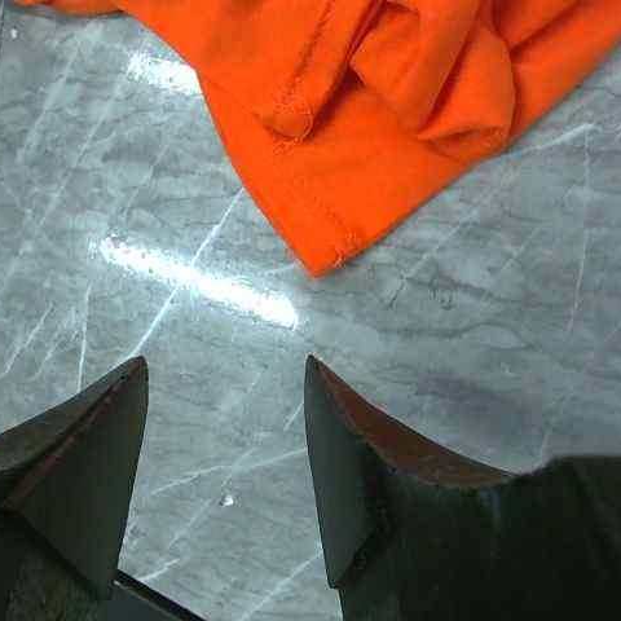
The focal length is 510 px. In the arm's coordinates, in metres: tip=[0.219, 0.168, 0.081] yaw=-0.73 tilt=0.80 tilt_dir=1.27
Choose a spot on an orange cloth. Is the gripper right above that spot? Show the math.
Orange cloth: pixel (351, 106)
Going straight down, the gripper lands at: (297, 326)
Offset right in the image ~ 0.022 m
Offset up in the image ~ 0.085 m
Image right, in the arm's axes = (cos(yaw), sin(yaw)) = (cos(-0.73), sin(-0.73)) = (0.745, -0.667)
Image up, in the arm's axes = (-sin(yaw), cos(yaw)) = (0.667, 0.745)
Move = offset right * image right + offset up * image up = 0.022 * (0.745, -0.667) + 0.085 * (0.667, 0.745) = (0.073, 0.049) m
Goal = tip + move = (0.219, 0.168) + (0.073, 0.049) = (0.292, 0.217) m
Distance to move = sqrt(0.073**2 + 0.049**2) = 0.088 m
Lined up (within 0.02 m)? 0.088 >= 0.02, so no
